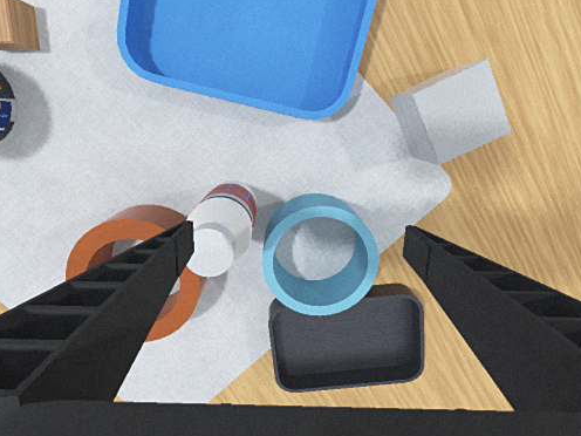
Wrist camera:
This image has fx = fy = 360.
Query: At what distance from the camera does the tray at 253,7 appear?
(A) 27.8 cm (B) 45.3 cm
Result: A
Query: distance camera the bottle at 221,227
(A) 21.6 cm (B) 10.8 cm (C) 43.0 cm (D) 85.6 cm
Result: A
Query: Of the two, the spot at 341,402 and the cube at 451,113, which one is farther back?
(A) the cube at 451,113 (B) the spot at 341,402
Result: B
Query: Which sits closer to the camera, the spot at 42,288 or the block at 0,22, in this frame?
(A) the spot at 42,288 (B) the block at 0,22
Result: B
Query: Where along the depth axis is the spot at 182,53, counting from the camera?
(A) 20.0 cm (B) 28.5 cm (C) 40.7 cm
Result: B
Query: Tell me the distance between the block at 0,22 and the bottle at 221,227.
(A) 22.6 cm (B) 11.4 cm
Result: A
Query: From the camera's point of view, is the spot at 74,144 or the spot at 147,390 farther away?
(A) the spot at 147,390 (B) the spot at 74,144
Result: A
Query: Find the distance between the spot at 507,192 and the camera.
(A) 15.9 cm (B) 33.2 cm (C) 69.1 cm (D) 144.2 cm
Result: B
